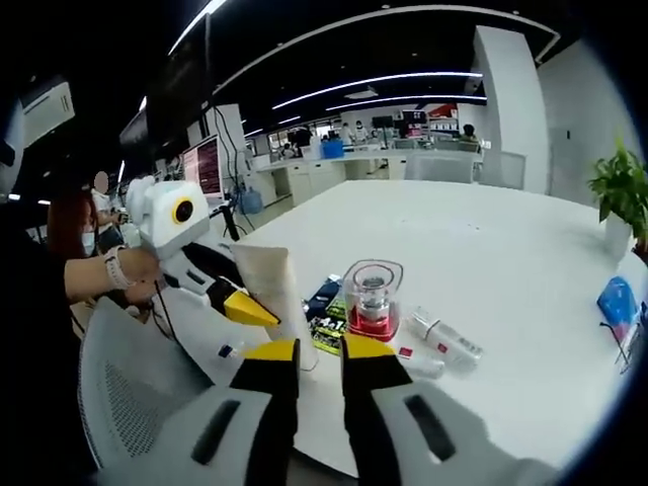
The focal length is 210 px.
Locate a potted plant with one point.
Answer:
(620,192)

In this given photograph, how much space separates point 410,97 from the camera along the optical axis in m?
4.26

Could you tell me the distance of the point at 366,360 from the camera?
8.4cm

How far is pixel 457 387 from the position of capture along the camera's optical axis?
16.7 centimetres

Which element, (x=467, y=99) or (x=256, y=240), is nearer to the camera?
(x=256, y=240)

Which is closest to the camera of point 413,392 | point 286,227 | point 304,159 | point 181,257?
point 413,392

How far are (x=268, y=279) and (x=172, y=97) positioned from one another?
0.75 m

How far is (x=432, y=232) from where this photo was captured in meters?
0.51

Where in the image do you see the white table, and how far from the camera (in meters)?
(486, 253), 0.372 meters

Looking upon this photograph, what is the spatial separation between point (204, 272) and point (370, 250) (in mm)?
378

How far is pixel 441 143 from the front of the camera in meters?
2.99

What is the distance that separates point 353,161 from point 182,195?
3158 mm

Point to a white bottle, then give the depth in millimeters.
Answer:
(442, 339), 210 millimeters

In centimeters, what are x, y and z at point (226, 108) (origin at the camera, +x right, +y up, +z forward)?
(-216.9, 304.1, 378.9)

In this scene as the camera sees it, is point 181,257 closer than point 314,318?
Yes

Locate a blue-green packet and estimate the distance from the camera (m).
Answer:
[326,309], 0.337 m

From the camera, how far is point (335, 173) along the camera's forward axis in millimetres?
2733

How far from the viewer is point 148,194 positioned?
15.3cm

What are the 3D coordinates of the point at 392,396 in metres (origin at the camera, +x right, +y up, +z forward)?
(0.025, -0.054, 0.057)

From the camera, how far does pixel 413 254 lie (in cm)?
43.4

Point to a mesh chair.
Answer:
[132,395]

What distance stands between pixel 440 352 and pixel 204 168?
2.743 feet
